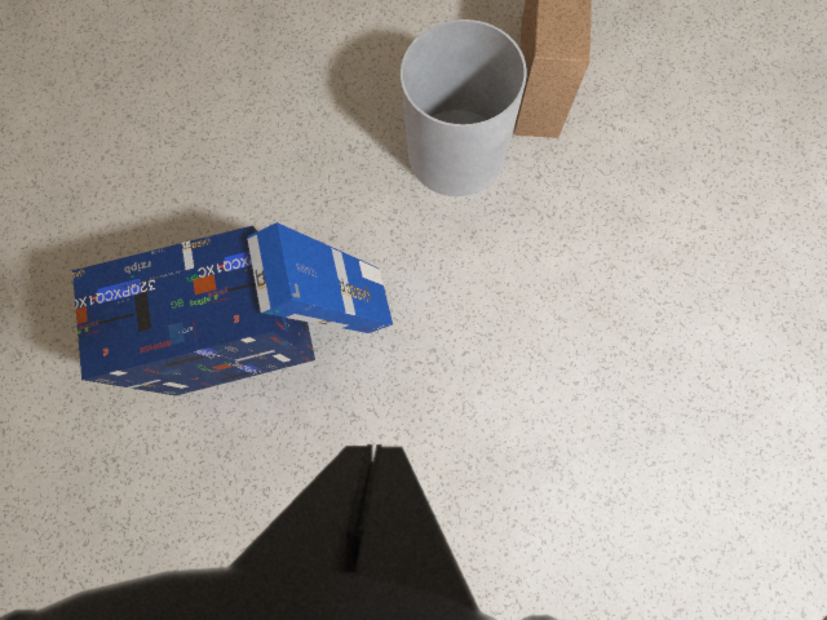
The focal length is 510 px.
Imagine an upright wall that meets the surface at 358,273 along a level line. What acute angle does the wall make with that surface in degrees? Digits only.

22

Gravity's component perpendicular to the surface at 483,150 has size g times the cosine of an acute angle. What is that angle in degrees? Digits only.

90

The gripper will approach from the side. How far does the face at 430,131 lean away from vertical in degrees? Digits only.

0

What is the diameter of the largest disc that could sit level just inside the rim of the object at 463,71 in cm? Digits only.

7

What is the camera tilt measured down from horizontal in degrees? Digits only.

76

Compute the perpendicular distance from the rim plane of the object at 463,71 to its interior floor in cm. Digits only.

9

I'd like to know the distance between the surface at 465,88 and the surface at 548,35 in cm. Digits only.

8

